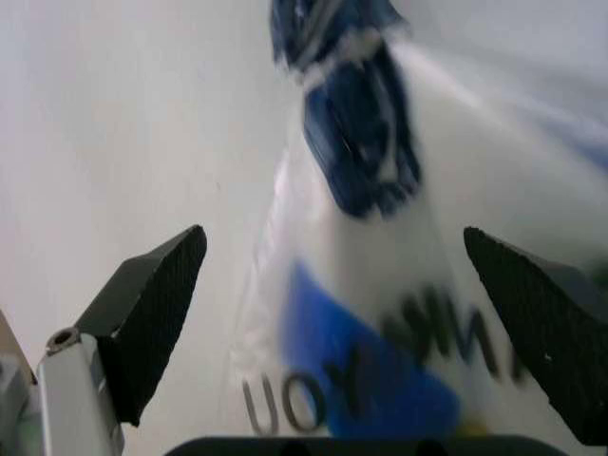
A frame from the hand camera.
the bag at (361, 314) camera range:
197 millimeters.
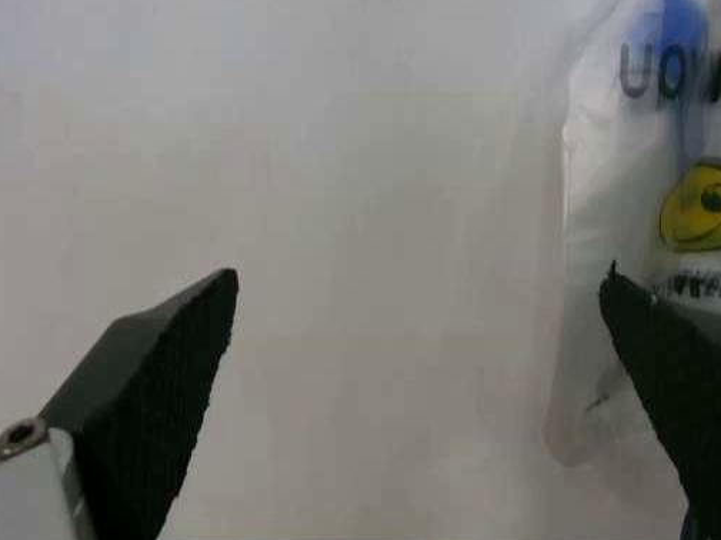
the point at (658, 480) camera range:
466 millimeters.
